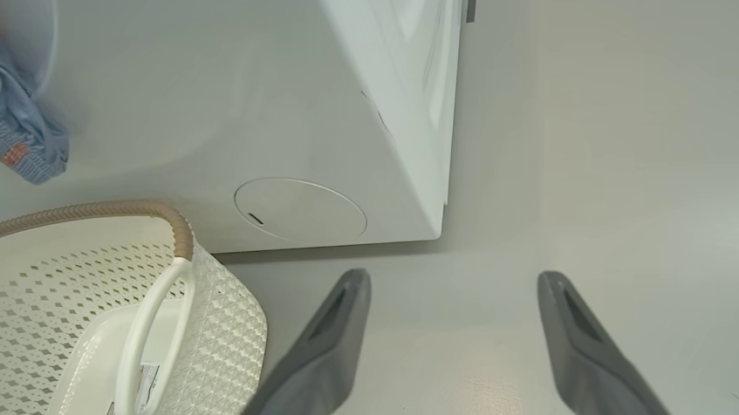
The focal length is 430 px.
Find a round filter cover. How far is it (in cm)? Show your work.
Position in the image: (301, 210)
Edges: (234, 195), (365, 230)
Size in the image = √((365 - 234)² + (230 - 195)²) = 136 px
Actual size ≈ 10.7 cm
Distance from the camera = focal length · actual size / size in the image = 430 · 10.7 / 136 = 33.8 cm
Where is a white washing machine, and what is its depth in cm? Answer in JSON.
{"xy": [272, 61], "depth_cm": 22.2}
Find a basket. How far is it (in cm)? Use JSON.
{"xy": [209, 350], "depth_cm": 30.4}
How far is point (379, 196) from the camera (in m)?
0.32
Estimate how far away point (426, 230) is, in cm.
36.9
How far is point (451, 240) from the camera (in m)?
0.41
